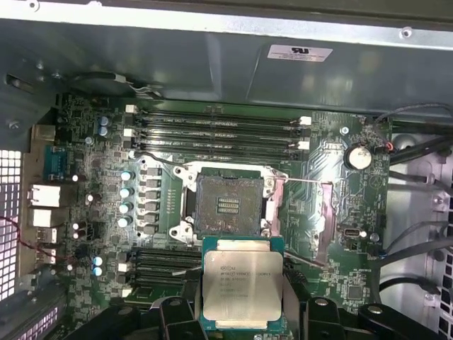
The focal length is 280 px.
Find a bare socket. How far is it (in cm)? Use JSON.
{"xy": [226, 205], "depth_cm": 25.3}
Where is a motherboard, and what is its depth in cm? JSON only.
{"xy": [78, 120], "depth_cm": 25.6}
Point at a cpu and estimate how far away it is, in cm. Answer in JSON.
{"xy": [242, 289], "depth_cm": 14.6}
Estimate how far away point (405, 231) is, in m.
0.271
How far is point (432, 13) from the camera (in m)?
0.104
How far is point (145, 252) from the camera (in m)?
0.254
